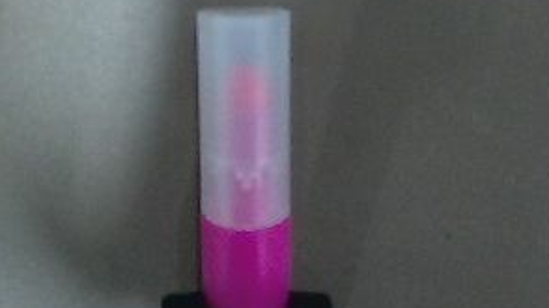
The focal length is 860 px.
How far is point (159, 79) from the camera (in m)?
0.16
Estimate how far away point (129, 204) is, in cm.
16.3
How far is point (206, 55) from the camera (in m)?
0.15
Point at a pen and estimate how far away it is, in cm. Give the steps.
Position in the image: (241, 40)
Opposite edges: (200, 246), (289, 245)
Apparent span = √((289 - 200)² + (246 - 245)²) = 89 px
Actual span ≈ 1.5 cm
Depth = focal length × actual span / apparent span = 860 × 1.5 / 89 = 14.5 cm
